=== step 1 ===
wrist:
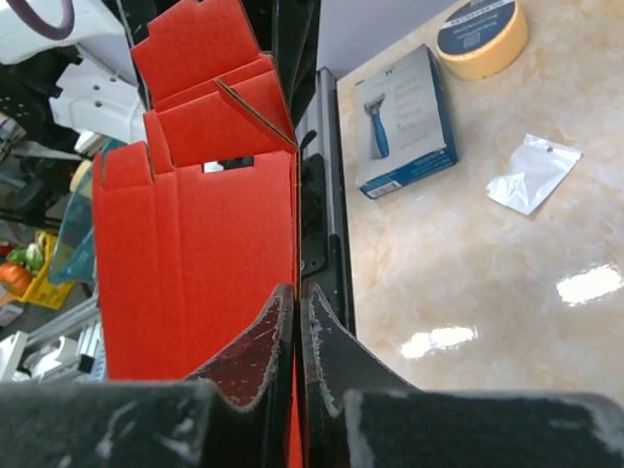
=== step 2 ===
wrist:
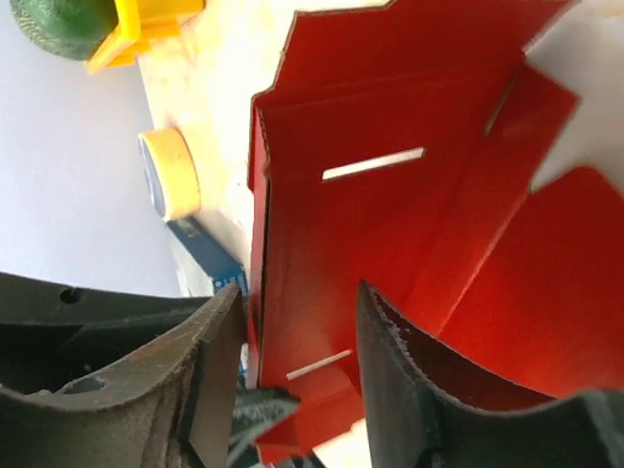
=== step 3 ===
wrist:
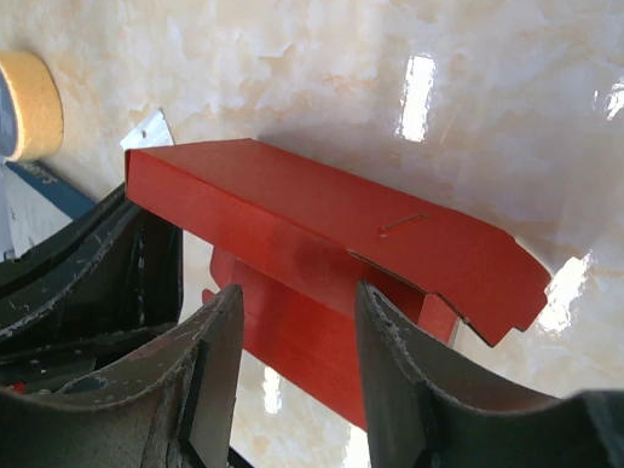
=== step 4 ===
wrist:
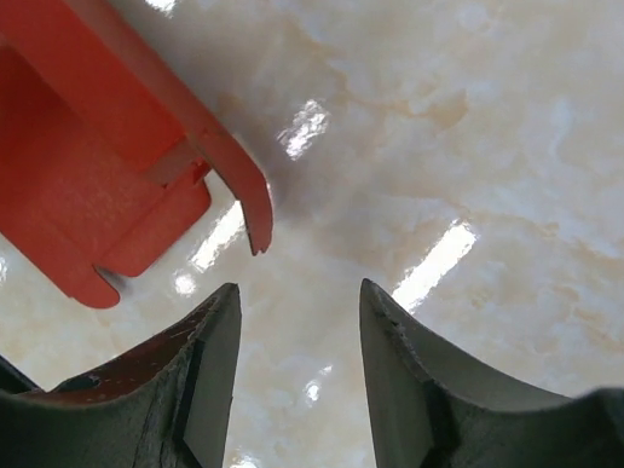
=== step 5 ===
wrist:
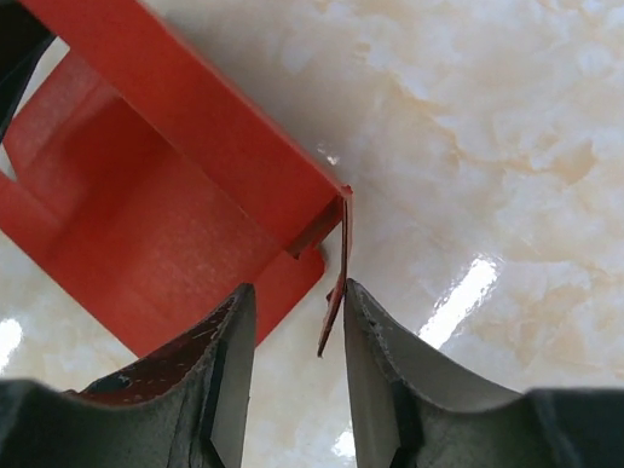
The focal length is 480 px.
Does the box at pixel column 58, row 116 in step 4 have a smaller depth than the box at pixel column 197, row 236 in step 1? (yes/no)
No.
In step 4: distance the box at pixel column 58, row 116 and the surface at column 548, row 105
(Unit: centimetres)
24.6 cm.
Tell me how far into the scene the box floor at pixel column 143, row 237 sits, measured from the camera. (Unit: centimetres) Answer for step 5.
23.1 cm.
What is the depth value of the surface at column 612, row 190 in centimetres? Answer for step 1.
39.6 cm.
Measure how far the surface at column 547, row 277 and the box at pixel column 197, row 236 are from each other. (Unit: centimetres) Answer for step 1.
32.5 cm.
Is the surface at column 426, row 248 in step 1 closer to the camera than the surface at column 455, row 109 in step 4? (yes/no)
No.
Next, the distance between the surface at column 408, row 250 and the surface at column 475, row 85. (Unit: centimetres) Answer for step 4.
8.8 cm.
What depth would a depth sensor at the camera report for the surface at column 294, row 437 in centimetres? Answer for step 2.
19.7 cm.
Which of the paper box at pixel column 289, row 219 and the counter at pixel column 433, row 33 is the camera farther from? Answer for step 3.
The counter.
